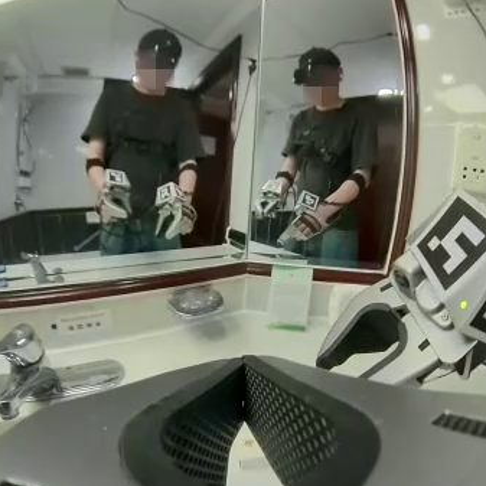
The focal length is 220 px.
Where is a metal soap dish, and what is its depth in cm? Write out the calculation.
Location: (196, 302)
Edges: (169, 301), (222, 301)
Span in the image = 222 − 169 = 53 px
True span ≈ 10.5 cm
Distance from the camera = focal length × true span / span in the image = 220 × 10.5 / 53 = 43.6 cm
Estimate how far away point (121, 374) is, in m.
0.312
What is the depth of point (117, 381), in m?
0.294
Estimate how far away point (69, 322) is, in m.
0.334
